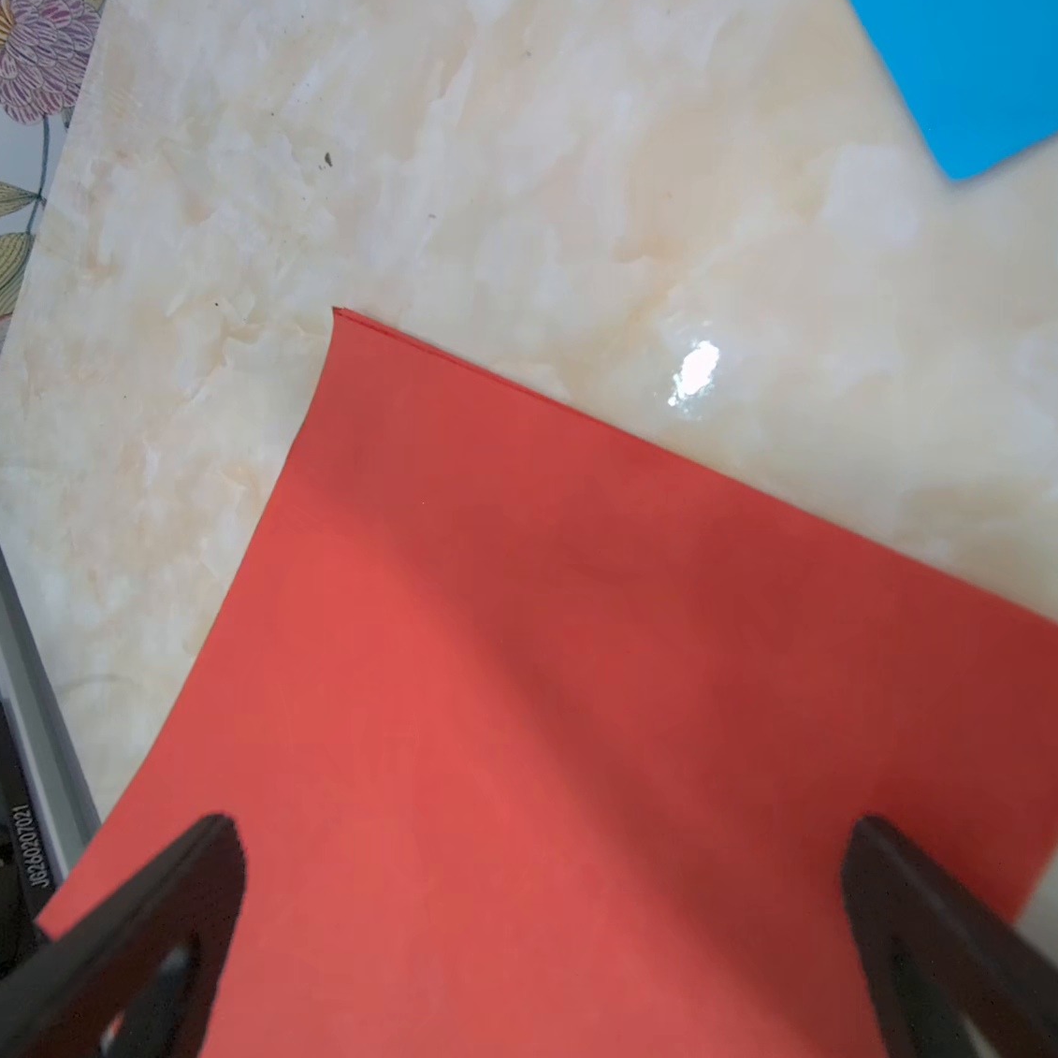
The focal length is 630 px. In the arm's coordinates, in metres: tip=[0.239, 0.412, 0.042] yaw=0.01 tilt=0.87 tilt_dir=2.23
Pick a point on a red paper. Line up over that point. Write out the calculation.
Red paper: pixel (559, 692)
Where the gripper would land: (629, 829)
Offset right in the image ≈ -0.015 m
Offset up in the image ≈ 0.022 m
Image right, in the arm's axes = (cos(yaw), sin(yaw)) = (cos(0.01), sin(0.01)) = (1.000, 0.010)
Image up, in the arm's axes = (-sin(yaw), cos(yaw)) = (-0.010, 1.000)
Move = offset right × image right + offset up × image up = -0.015 × (1.000, 0.010) + 0.022 × (-0.010, 1.000) = (-0.015, 0.022) m
New position = tip + move = (0.239, 0.412) + (-0.015, 0.022) = (0.224, 0.434) m
Length of the move = √((-0.015)² + 0.022²) = 0.027 m
Lined up before the move (within 0.02 m)? 0.027 ≥ 0.02, so no
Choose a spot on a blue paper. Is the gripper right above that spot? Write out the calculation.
Blue paper: pixel (1008, 49)
Where the gripper would land: (629, 829)
Offset right in the image ≈ 0.069 m
Offset up in the image ≈ 0.116 m
Image right, in the arm's axes = (cos(yaw), sin(yaw)) = (cos(0.01), sin(0.01)) = (1.000, 0.010)
Image up, in the arm's axes = (-sin(yaw), cos(yaw)) = (-0.010, 1.000)
Move = offset right × image right + offset up × image up = 0.069 × (1.000, 0.010) + 0.116 × (-0.010, 1.000) = (0.068, 0.117) m
New position = tip + move = (0.239, 0.412) + (0.068, 0.117) = (0.307, 0.529) m
Length of the move = √(0.068² + 0.117²) = 0.135 m
Lined up (within 0.02 m)? 0.135 ≥ 0.02, so no
